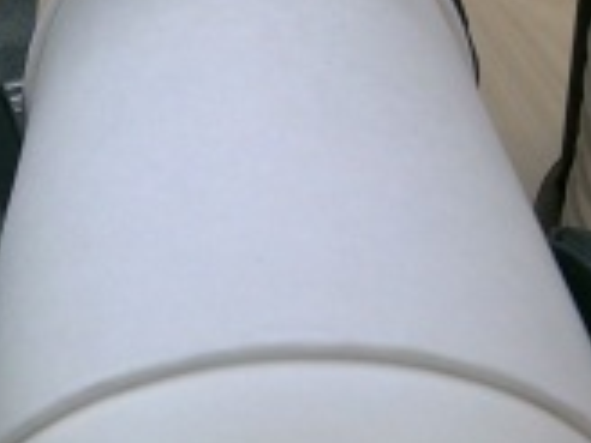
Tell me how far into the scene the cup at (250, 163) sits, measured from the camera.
Maybe 7.0 cm.

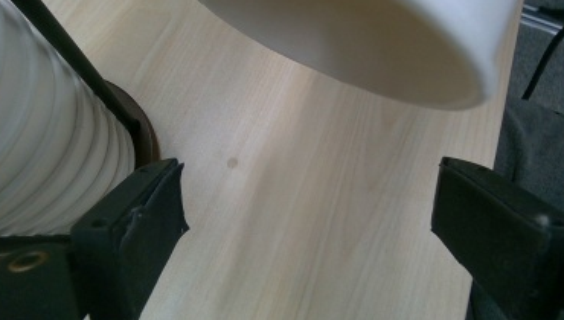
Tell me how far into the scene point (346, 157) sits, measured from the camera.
Maybe 20.4 cm.

